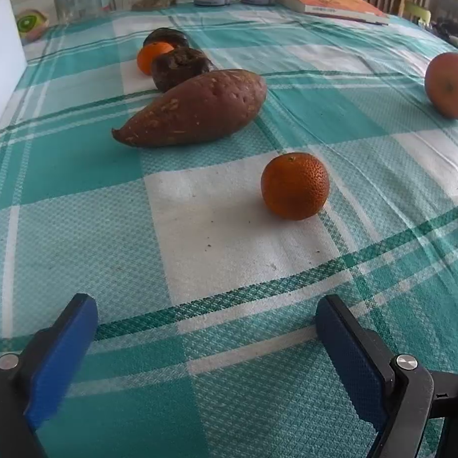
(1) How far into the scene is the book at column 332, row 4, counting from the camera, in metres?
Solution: 0.412 metres
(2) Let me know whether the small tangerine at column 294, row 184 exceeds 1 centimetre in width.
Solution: Yes
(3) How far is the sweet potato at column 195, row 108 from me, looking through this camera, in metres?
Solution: 0.158 metres
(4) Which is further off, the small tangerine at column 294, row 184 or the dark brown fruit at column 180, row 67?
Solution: The dark brown fruit
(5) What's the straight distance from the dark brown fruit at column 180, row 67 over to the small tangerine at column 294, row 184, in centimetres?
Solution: 13.6 centimetres
